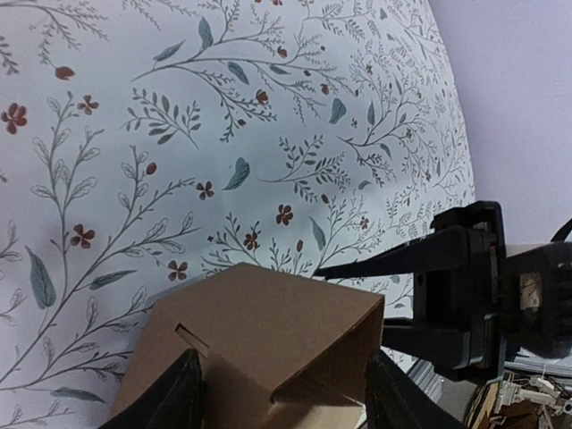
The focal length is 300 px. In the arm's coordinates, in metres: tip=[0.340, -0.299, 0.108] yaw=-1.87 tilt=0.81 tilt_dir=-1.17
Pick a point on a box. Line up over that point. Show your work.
Box: at (284, 343)
Where the gripper would land: (175, 300)
Offset right in the picture ≈ 0.002 m
Offset up in the picture ≈ 0.007 m (as if seen from straight overhead; perspective puts the point's pixel below the landing spot)
Picture right, in the arm's axes = (cos(yaw), sin(yaw)) = (cos(-1.87), sin(-1.87)) = (-0.295, -0.956)
Picture up, in the arm's axes = (-sin(yaw), cos(yaw)) = (0.956, -0.295)
Move = offset right * picture right + offset up * picture up = 0.002 * (-0.295, -0.956) + 0.007 * (0.956, -0.295) = (0.006, -0.004) m
Target = tip + move = (0.340, -0.299) + (0.006, -0.004) = (0.346, -0.303) m
Distance to move = sqrt(0.006^2 + (-0.004)^2) = 0.007 m
Lined up already (within 0.02 m)? 0.007 < 0.02, so yes
